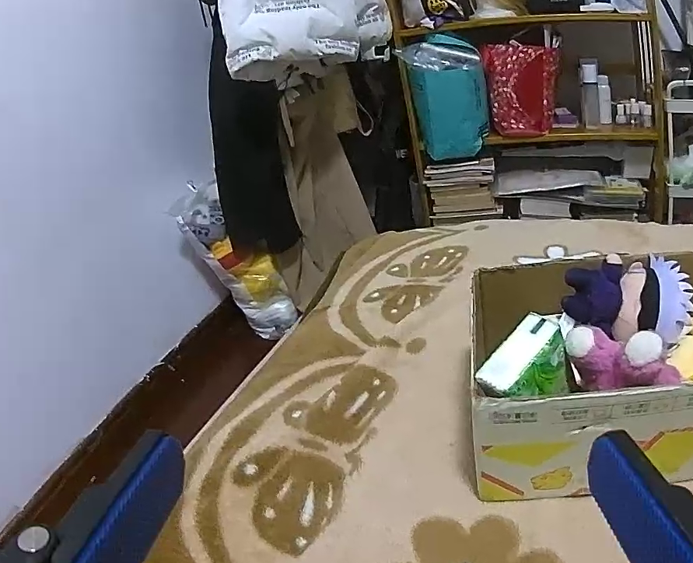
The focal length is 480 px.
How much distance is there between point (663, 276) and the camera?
30.5 centimetres

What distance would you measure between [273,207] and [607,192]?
90.5cm

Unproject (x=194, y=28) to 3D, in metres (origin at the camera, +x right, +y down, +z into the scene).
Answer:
(-0.469, -0.755, 1.244)

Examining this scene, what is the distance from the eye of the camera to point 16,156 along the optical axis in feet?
2.759

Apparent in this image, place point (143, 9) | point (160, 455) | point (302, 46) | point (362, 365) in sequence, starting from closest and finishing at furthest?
point (160, 455)
point (362, 365)
point (302, 46)
point (143, 9)

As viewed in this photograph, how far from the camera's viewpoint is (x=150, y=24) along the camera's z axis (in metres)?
1.112

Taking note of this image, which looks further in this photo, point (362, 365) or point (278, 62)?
point (278, 62)

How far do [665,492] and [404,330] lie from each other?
44.1cm

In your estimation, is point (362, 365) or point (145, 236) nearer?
point (362, 365)

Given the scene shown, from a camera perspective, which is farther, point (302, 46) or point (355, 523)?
point (302, 46)

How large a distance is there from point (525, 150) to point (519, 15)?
1.242 ft

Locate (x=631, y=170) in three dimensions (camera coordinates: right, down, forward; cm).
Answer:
(80.0, -32.2, 116.0)

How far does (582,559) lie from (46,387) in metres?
1.084

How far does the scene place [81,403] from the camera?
1012mm

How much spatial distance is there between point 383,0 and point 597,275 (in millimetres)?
1018

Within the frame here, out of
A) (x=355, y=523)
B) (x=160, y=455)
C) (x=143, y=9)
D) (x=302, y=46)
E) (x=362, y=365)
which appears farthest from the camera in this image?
(x=143, y=9)

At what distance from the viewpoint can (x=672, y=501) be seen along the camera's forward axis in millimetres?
68

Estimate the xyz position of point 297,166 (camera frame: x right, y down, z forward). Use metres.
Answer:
(-0.130, -0.299, 1.226)

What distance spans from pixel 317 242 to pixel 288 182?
0.194 m

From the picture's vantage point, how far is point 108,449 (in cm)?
104.6

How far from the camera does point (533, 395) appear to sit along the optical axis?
0.827ft

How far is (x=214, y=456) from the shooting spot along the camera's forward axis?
0.414 metres

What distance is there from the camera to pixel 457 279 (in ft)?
1.900
